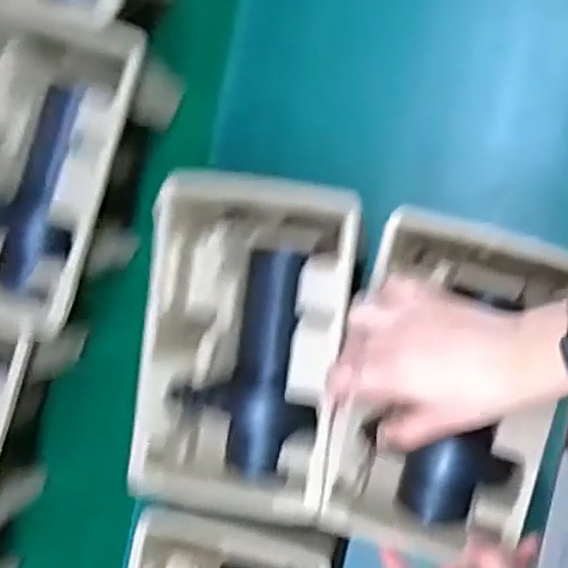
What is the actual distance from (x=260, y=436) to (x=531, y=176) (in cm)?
31.2

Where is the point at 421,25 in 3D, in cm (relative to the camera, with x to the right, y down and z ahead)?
(12.5, -23.3, 63.9)

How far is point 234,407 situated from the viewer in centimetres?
56.6

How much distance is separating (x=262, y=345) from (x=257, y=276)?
5.2cm

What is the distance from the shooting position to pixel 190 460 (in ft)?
1.904

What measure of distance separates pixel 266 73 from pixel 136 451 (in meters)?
0.329

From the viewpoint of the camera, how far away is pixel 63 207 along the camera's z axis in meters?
0.568

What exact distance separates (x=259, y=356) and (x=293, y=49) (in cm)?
27.6

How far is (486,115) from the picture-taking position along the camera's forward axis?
623 millimetres

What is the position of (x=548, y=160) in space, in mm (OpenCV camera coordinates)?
(227, -106, 592)

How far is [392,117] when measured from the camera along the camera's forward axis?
645mm

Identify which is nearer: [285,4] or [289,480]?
[289,480]

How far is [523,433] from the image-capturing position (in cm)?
47.1

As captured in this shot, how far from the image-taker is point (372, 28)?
2.116 feet

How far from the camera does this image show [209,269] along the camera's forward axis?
55.7cm

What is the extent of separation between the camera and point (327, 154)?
2.109ft

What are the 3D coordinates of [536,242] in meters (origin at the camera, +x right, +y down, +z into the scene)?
(0.211, -0.034, 0.580)

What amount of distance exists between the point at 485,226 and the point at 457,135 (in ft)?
0.291

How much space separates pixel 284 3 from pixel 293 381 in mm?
340
